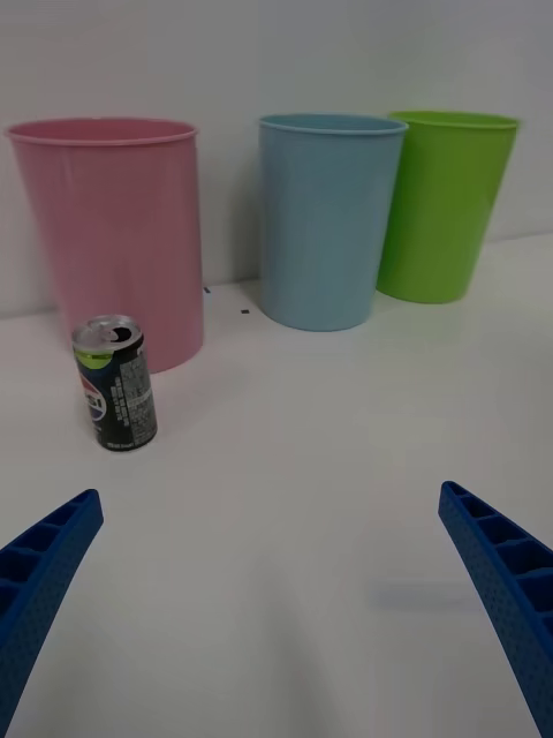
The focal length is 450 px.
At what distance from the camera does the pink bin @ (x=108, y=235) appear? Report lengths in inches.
Roughly 15.3in.
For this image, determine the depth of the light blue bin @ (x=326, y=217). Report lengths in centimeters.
I'd say 48.1cm.
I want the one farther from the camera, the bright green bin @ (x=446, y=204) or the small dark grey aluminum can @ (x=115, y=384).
The bright green bin is the farther one.
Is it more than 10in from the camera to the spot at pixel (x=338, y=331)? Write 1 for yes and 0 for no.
1
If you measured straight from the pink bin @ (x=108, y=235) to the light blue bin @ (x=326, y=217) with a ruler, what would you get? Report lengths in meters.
approx 0.224m
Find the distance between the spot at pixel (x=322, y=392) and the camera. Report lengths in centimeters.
Roughly 45.5cm.
